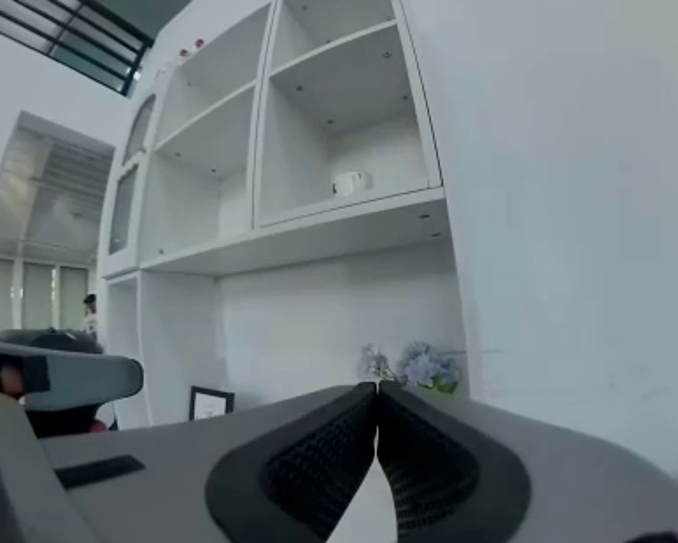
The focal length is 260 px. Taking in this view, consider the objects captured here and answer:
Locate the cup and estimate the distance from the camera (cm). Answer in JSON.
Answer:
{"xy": [351, 183], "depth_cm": 45.0}

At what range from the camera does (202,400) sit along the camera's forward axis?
65.1 cm

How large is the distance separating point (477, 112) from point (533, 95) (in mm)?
139

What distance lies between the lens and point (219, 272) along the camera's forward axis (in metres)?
0.739

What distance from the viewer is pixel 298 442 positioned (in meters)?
0.072

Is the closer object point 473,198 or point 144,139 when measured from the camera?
point 473,198

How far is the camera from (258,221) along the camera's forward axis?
0.400m

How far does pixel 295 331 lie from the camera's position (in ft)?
2.168

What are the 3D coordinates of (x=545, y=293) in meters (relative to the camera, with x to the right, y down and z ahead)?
(0.378, 0.048, 0.401)

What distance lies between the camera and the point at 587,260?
1.191ft

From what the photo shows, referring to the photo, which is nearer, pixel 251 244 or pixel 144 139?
pixel 251 244

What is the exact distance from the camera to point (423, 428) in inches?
3.19

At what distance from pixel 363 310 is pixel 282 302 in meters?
0.224

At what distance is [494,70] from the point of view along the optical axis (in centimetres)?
44.5

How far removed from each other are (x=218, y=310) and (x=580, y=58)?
120.1 centimetres

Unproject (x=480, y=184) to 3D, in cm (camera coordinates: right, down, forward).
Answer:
(28.2, -17.3, 46.4)

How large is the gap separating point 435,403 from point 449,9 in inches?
36.19

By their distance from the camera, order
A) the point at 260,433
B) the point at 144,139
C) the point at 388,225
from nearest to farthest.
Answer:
the point at 260,433
the point at 388,225
the point at 144,139
